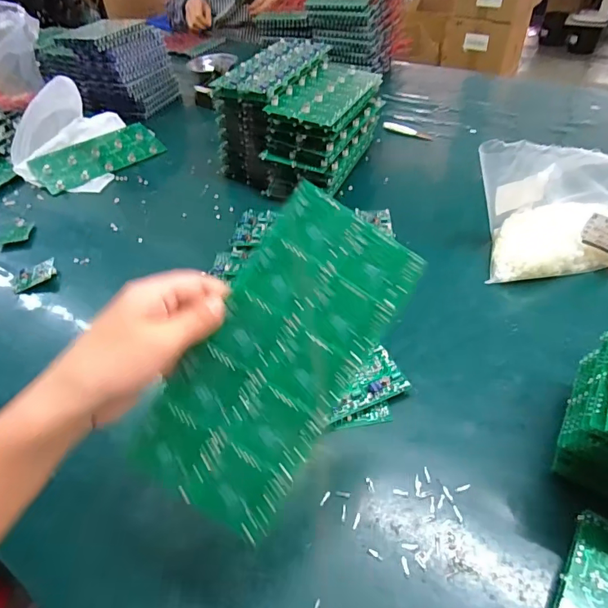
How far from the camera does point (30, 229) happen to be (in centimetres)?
72.0

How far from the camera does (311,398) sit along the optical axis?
12.15 inches

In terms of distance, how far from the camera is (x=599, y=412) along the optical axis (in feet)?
1.02

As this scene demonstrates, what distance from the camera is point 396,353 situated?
48.8cm

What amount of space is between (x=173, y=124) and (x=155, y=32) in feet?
0.65

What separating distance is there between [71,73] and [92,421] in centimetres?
110.9

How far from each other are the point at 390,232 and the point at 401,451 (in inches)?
13.12

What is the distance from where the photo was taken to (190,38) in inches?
57.90

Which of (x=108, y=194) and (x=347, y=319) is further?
(x=108, y=194)

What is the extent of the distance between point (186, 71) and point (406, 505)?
1.24 metres

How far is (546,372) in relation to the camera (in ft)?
1.49

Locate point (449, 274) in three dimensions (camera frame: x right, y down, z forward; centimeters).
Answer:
(19.0, -3.9, 58.6)

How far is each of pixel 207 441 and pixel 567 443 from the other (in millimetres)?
286

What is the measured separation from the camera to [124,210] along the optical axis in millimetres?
741

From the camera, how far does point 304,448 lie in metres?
0.31

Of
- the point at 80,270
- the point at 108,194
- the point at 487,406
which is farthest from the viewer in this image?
the point at 108,194

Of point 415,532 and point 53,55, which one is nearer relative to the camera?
point 415,532

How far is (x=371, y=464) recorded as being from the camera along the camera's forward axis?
40.2cm

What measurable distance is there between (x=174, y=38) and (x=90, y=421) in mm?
1580

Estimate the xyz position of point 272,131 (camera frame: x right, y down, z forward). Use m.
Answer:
(-0.049, -0.263, 0.686)

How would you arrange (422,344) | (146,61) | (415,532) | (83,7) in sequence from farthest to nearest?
(83,7) → (146,61) → (422,344) → (415,532)

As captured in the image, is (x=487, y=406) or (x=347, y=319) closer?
(x=347, y=319)

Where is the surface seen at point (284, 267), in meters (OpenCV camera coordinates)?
(-0.014, -0.026, 0.316)
